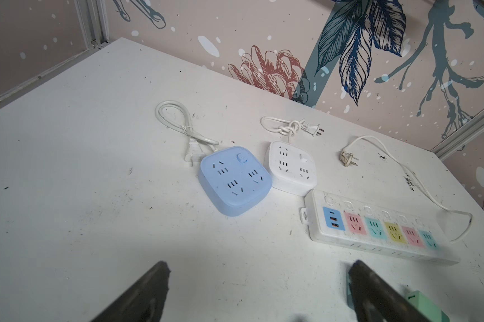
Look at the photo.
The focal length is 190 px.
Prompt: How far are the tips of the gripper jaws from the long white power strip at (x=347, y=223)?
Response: ~258 mm.

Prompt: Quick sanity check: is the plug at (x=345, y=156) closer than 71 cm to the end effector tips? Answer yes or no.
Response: Yes.

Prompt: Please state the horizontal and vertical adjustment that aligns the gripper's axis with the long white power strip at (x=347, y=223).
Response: Right by 147 mm, then down by 130 mm.

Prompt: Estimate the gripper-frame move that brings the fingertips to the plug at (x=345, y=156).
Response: Right by 217 mm, then down by 104 mm, then forward by 348 mm.

